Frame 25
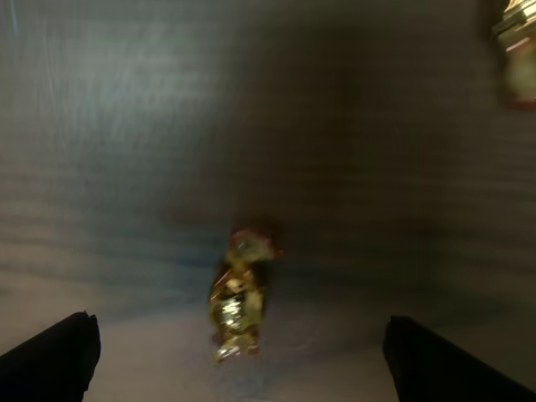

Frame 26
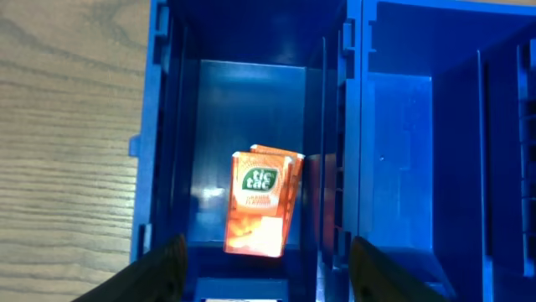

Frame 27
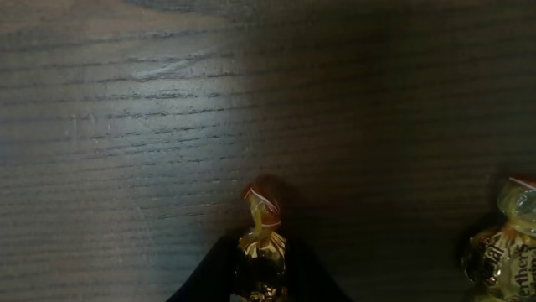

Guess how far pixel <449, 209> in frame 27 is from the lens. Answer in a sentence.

Pixel <449, 209> in frame 27 sits about 3.6 inches away.

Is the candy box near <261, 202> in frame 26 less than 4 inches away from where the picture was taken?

no

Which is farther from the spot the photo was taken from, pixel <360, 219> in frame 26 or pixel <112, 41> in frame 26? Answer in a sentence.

Pixel <112, 41> in frame 26 is the more distant one.

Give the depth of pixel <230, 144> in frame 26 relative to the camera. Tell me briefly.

Somewhere near 7.7 inches.

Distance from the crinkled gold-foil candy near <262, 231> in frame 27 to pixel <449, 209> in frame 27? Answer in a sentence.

My estimate is 2.5 inches.

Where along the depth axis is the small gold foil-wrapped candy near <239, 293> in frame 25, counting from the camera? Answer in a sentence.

That's 4.9 inches.

